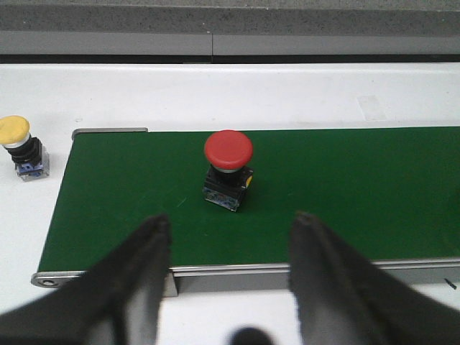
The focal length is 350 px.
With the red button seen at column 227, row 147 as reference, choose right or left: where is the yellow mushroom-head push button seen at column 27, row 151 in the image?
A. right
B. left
B

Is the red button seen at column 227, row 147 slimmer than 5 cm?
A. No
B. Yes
B

